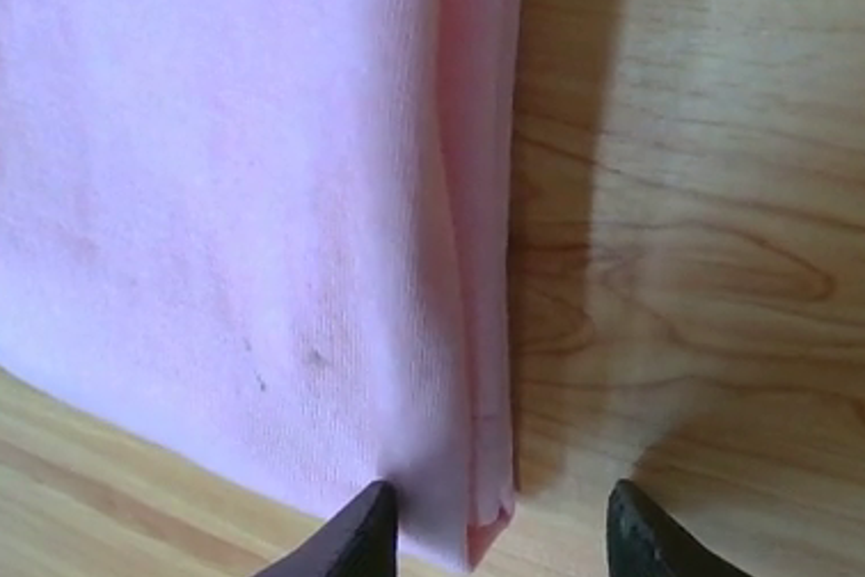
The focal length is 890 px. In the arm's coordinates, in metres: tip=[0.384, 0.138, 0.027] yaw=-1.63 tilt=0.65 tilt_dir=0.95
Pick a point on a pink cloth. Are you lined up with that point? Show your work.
Pink cloth: pixel (99, 40)
Where the gripper would land if lowered straight down: (503, 506)
Error right in the image ≈ -0.068 m
Error up in the image ≈ 0.070 m
Image right, in the arm's axes = (cos(yaw), sin(yaw)) = (cos(-1.63), sin(-1.63)) = (-0.059, -0.998)
Image up, in the arm's axes = (-sin(yaw), cos(yaw)) = (0.998, -0.059)
Move = error right × image right + error up × image up = -0.068 × (-0.059, -0.998) + 0.070 × (0.998, -0.059) = (0.074, 0.064) m
Target = tip + move = (0.384, 0.138) + (0.074, 0.064) = (0.458, 0.202) m
Distance to move = √(0.074² + 0.064²) = 0.098 m
Lined up (within 0.02 m)? 0.098 ≥ 0.02, so no
